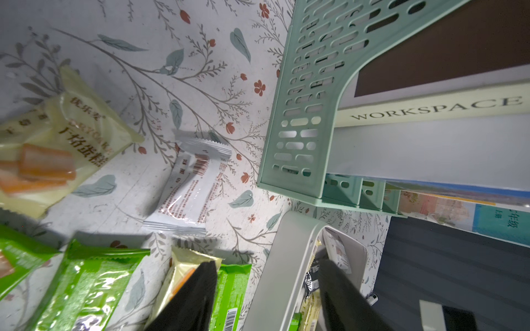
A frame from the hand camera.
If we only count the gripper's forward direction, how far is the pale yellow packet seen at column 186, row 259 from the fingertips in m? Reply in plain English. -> About 0.051 m.
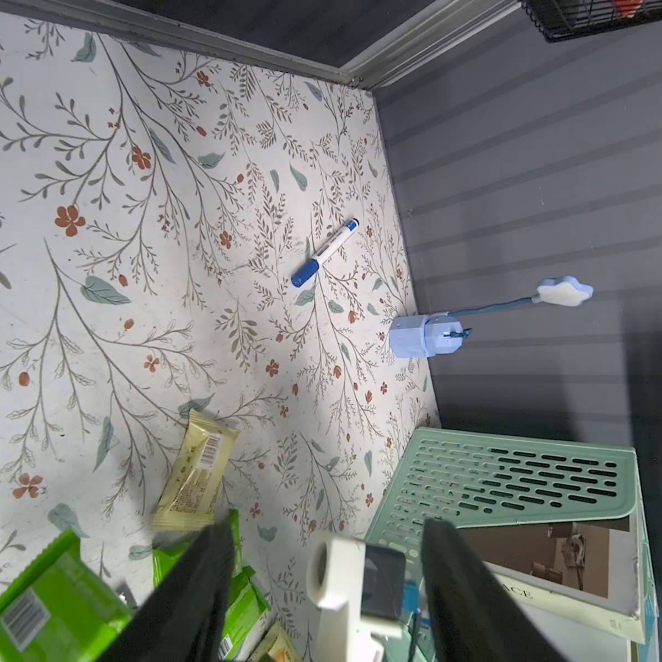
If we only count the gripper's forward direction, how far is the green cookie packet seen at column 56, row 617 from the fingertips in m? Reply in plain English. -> About 0.035 m.
